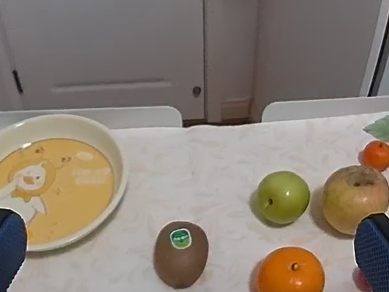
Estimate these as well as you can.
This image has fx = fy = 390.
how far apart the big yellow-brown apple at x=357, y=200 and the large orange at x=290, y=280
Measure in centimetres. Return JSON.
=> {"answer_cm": 10}
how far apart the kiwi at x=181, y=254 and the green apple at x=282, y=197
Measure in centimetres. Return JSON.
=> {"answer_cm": 11}
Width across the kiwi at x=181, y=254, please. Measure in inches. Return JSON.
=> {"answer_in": 2}
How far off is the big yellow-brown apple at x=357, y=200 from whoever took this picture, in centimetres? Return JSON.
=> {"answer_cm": 33}
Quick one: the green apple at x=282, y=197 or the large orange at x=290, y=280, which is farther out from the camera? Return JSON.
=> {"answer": "green apple"}
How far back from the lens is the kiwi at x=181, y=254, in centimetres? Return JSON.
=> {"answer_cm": 32}
